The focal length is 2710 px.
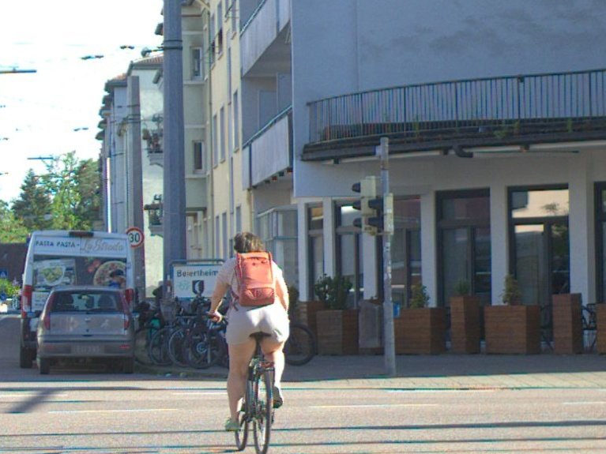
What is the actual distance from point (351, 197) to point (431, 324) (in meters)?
8.59

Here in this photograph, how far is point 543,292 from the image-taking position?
4609cm

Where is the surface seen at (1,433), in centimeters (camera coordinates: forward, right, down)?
(2432, -272, 185)

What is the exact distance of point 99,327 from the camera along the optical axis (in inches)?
1744

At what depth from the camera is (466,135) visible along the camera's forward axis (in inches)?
1869

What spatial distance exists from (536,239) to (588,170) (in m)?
1.85

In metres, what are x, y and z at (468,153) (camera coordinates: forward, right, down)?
(50.45, 3.08, -1.36)

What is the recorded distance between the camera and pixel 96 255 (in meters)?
48.6

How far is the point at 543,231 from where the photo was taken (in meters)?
50.4

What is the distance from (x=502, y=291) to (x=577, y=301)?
2.11 meters

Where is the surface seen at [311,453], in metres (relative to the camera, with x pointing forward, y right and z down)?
(21.09, 0.07, 1.76)

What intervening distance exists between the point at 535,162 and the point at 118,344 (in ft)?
33.0

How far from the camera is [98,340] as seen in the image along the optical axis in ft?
144

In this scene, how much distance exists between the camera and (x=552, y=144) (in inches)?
1811

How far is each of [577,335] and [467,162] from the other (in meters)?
4.35

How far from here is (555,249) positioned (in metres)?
57.5

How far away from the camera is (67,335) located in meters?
44.4
